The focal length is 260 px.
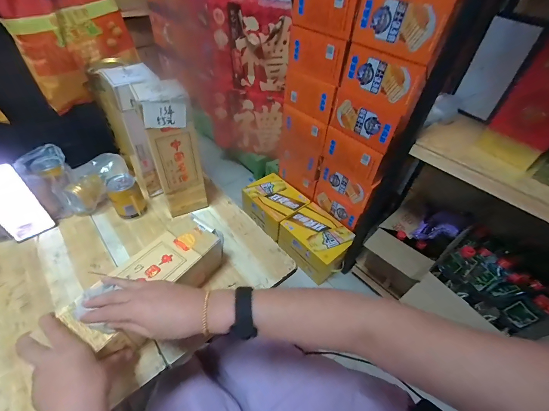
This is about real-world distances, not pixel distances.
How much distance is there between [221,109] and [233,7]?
0.502 m

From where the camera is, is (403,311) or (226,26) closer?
(403,311)

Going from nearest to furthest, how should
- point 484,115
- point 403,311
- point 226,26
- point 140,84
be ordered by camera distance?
point 403,311 → point 140,84 → point 484,115 → point 226,26

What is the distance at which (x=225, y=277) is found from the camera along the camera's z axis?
0.536 metres

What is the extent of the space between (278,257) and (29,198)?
0.525 meters

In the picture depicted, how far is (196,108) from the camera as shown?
171.0 cm

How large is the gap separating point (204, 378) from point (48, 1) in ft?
2.670

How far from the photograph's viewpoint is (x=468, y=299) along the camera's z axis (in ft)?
2.534

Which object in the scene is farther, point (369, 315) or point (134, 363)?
point (134, 363)

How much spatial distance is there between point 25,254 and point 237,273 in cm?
43.6

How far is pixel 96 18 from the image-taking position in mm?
590

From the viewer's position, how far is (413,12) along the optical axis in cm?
61.2

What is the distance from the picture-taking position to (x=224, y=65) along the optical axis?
124.3 centimetres

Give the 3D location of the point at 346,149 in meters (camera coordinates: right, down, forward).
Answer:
(0.258, -0.202, 0.954)

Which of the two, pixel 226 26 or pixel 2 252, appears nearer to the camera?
pixel 2 252

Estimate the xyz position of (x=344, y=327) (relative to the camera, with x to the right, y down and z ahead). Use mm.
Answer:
(91, 158, 343)

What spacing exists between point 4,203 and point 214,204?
405 mm

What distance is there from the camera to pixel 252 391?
0.530m

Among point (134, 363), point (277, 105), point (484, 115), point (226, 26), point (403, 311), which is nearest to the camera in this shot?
point (403, 311)

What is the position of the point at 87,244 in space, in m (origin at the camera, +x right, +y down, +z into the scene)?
(-0.397, 0.083, 0.564)

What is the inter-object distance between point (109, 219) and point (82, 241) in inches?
2.80

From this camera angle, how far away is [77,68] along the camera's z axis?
0.579 metres

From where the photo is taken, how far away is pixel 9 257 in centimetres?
53.6
